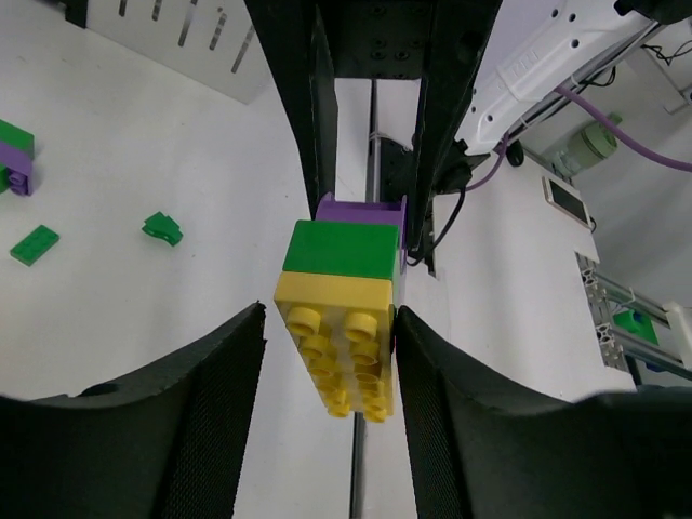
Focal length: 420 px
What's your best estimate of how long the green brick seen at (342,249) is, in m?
0.031 metres

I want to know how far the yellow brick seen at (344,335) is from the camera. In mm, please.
121 millimetres

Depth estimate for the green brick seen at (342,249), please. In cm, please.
12.2 centimetres

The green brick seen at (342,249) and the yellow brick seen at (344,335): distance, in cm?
2.5 centimetres

